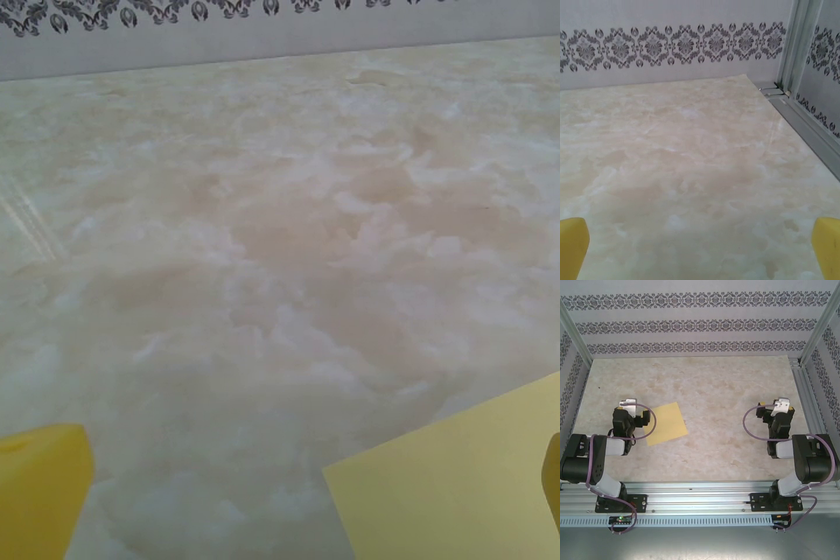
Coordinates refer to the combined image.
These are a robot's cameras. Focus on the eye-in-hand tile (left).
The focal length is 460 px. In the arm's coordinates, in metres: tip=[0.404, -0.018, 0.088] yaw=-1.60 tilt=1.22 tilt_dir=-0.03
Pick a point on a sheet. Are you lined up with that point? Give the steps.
Sheet: at (509, 467)
Where the gripper would land if lowered vertically: (320, 550)
Gap right in the image ≈ 0.066 m
Gap up in the image ≈ 0.025 m
Image right, in the arm's axes = (cos(yaw), sin(yaw)) = (cos(-1.60), sin(-1.60)) = (-0.029, -1.000)
Image up, in the arm's axes = (-sin(yaw), cos(yaw)) = (1.000, -0.029)
Move = gap right × image right + gap up × image up = 0.066 × (-0.029, -1.000) + 0.025 × (1.000, -0.029) = (0.023, -0.067) m
Target = tip + move = (0.404, -0.018) + (0.023, -0.067) = (0.427, -0.085) m
Distance to move = √(0.023² + (-0.067)²) = 0.071 m
Lined up (within 0.02 m)? 0.071 ≥ 0.02, so no
